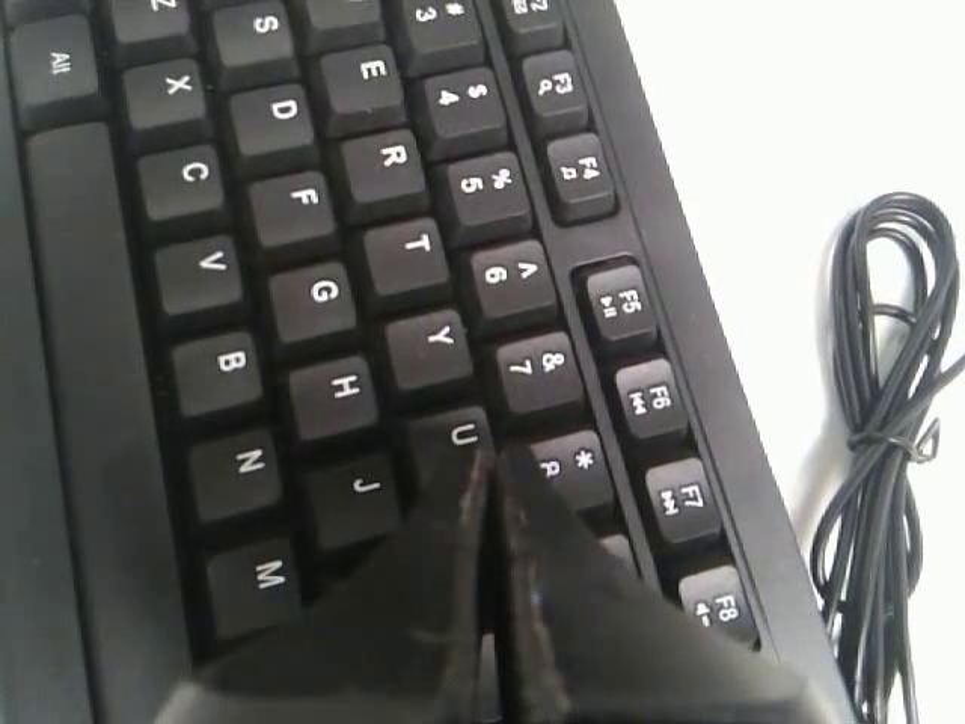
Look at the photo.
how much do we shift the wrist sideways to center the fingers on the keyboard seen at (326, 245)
left: 3.1 cm
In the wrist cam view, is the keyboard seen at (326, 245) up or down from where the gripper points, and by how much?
up: 4.0 cm
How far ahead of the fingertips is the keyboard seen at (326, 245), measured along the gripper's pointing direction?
around 3.8 cm
